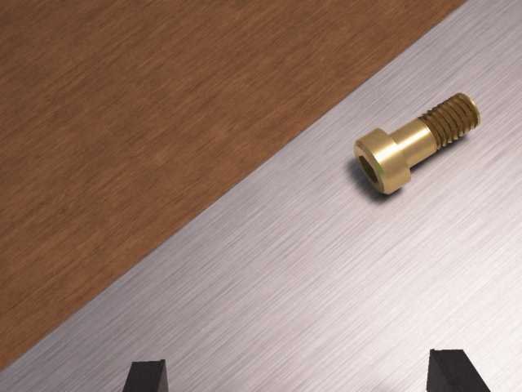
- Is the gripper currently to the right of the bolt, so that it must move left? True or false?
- False
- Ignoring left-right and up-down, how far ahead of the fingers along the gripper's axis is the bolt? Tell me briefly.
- That'd be 8.3 cm.
